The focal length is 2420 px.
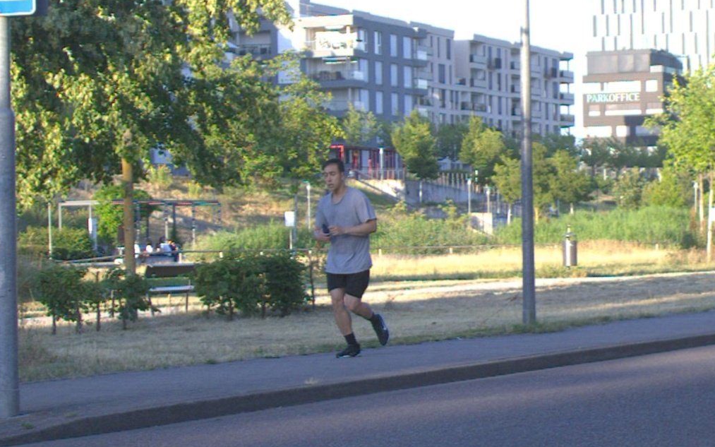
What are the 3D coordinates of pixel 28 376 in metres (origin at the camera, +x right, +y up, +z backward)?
(-2.55, -1.17, -18.76)

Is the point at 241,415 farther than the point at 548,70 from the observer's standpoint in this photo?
No

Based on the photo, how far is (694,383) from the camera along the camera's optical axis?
65.6ft

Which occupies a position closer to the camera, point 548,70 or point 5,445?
point 5,445

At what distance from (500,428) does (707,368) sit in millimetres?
5944

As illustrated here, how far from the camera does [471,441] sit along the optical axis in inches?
598

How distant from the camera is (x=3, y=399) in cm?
1711

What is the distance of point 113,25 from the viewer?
19.5 m

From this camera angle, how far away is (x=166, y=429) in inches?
624

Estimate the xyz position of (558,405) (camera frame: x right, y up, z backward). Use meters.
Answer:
(1.48, -1.33, -17.83)

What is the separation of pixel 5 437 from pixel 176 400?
7.56 ft

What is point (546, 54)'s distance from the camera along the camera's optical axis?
25.4 m

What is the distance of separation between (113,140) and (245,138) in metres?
1.76

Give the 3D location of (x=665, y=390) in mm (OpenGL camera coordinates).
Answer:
(2444, -1318, -19196)

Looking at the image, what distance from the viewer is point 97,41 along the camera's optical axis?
19632 mm

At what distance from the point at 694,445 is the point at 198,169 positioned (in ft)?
59.0

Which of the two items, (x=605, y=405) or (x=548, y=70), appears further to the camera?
(x=548, y=70)

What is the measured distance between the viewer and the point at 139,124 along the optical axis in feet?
100

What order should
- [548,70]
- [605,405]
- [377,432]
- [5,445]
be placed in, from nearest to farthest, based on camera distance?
[5,445], [377,432], [605,405], [548,70]

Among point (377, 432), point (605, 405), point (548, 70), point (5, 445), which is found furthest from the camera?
point (548, 70)

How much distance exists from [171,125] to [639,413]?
15.4 metres

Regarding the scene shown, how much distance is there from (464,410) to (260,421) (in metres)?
1.70

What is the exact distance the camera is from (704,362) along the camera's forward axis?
22.6m
